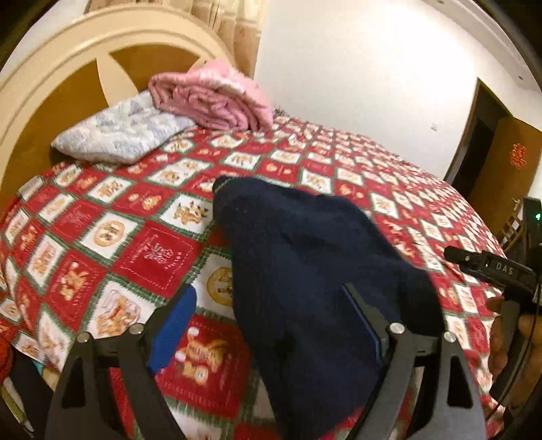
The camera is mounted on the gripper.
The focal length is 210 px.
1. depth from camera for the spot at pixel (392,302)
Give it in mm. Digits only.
174
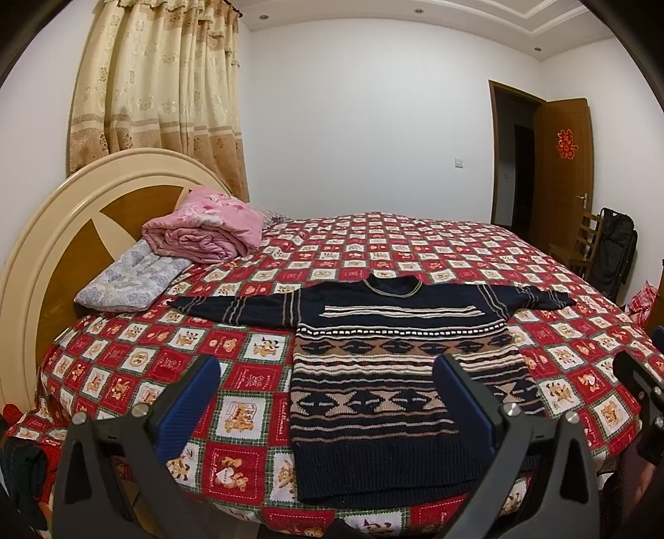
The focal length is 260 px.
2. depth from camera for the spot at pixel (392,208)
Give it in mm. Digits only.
2294
